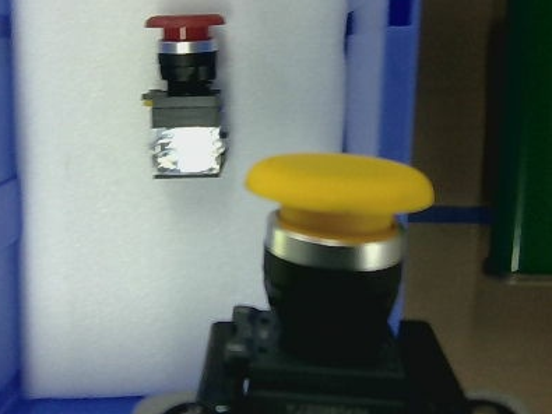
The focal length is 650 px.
What's the real length of the yellow cap, longest dimension? Use cm. 3.4 cm.
What distance is the yellow cap from the camera at? Use cm. 13.2 cm.
